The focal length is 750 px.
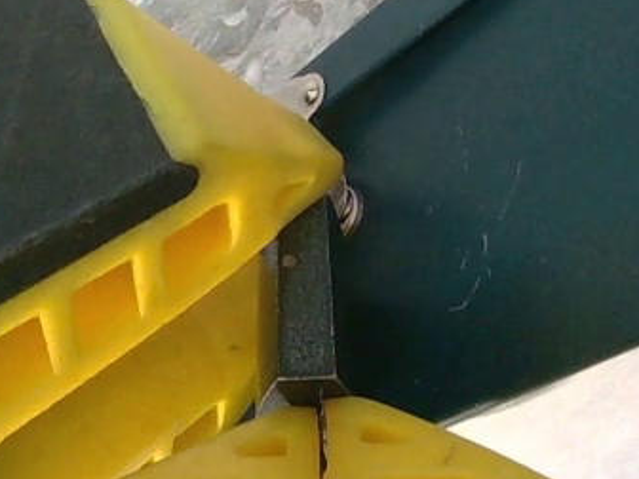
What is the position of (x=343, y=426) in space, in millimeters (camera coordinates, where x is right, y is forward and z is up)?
(3, 85, -21)

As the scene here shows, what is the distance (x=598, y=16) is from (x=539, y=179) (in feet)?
0.08

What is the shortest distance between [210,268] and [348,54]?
0.06m

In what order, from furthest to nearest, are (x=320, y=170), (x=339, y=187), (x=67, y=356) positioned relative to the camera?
(x=339, y=187) → (x=320, y=170) → (x=67, y=356)

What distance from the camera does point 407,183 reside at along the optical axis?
119 millimetres

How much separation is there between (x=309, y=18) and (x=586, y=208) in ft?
1.14

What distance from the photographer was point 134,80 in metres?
0.08

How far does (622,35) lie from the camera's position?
0.323ft

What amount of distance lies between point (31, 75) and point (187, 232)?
0.02 meters

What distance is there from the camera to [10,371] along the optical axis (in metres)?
0.07

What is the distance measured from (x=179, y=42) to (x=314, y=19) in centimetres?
33.6

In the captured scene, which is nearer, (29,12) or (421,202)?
(29,12)

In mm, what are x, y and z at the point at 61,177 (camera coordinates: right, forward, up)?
(-24, 68, 6)

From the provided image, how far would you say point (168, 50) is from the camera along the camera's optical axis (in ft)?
0.29

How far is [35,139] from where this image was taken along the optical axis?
2.78 inches

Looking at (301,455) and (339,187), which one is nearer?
(301,455)

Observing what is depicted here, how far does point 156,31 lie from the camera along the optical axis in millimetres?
90

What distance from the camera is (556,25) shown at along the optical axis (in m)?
0.11

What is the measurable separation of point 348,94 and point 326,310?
0.165ft

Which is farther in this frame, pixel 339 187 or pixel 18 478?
pixel 339 187

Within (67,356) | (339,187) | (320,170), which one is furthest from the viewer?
(339,187)

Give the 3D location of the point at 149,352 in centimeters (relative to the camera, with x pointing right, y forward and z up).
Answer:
(-2.6, 11.5, -1.7)

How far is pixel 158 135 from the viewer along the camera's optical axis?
7.5 cm
